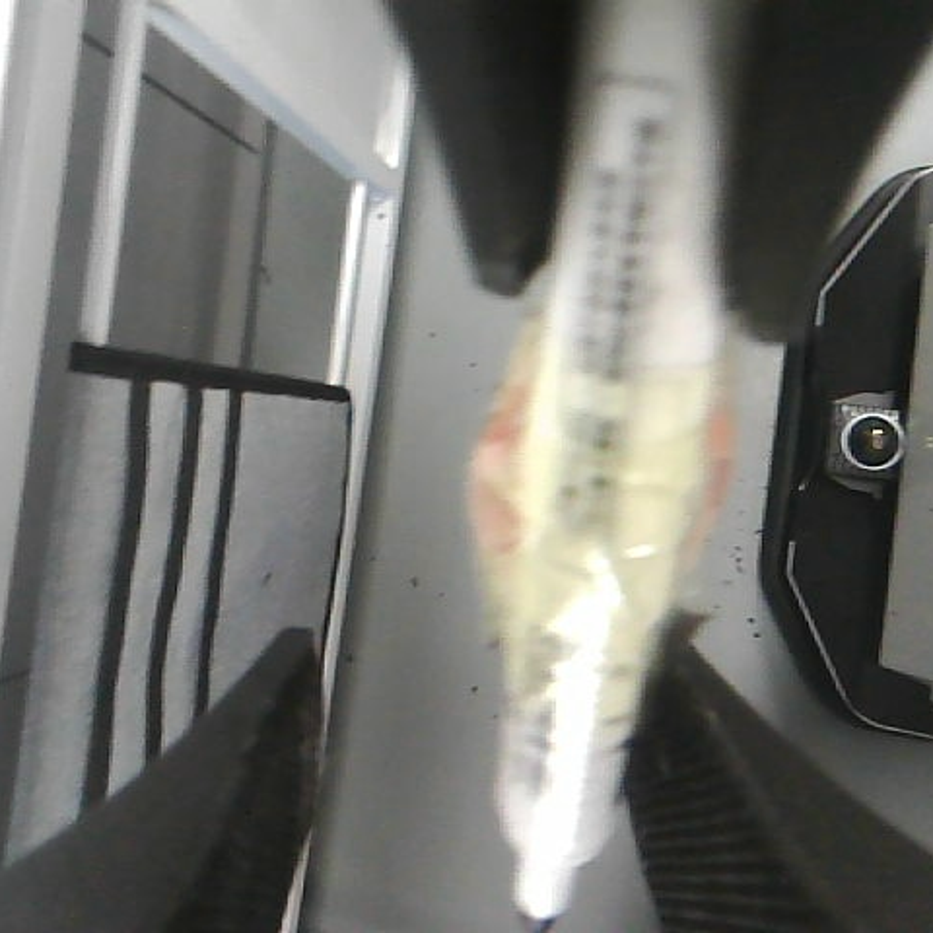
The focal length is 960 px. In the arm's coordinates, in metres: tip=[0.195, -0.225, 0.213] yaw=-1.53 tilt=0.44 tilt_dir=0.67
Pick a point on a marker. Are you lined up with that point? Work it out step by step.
Marker: at (605, 488)
Where the gripper would land: (477, 698)
Offset right in the image ~ 0.018 m
Offset up in the image ~ 0.028 m
Image right, in the arm's axes = (cos(yaw), sin(yaw)) = (cos(-1.53), sin(-1.53)) = (0.041, -0.999)
Image up, in the arm's axes = (-sin(yaw), cos(yaw)) = (0.999, 0.041)
Move = offset right * image right + offset up * image up = 0.018 * (0.041, -0.999) + 0.028 * (0.999, 0.041) = (0.029, -0.017) m
Target = tip + move = (0.195, -0.225) + (0.029, -0.017) = (0.224, -0.242) m
Distance to move = sqrt(0.029**2 + (-0.017)**2) = 0.034 m
Lined up (within 0.02 m)? 0.034 >= 0.02, so no
